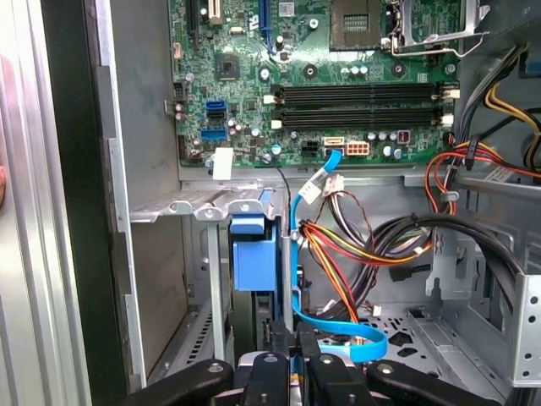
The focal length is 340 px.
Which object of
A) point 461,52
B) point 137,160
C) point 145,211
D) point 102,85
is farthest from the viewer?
point 461,52

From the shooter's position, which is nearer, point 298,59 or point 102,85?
point 102,85

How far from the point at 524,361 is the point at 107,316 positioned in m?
0.212

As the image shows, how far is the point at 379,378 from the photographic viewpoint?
104 mm

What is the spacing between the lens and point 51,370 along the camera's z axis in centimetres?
37.1

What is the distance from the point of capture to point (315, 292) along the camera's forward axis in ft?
1.108

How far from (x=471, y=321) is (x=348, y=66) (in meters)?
0.238

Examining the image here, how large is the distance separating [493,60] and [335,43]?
140mm

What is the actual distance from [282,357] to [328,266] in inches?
5.87

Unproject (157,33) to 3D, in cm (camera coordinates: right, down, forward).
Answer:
(-9.1, -14.1, 26.8)

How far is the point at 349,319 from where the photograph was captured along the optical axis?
0.866 feet

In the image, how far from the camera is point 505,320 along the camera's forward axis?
229mm

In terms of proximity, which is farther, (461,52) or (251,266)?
(461,52)

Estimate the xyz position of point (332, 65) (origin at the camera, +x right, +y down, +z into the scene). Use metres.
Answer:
(0.054, -0.123, 0.288)

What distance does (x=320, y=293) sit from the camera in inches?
13.29

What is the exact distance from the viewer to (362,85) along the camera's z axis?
285mm

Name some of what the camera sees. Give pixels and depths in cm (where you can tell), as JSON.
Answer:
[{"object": "light-blue flat cable", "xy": [372, 348]}, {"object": "disk", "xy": [253, 261], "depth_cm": 17.3}]

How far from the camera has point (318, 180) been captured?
0.836 feet
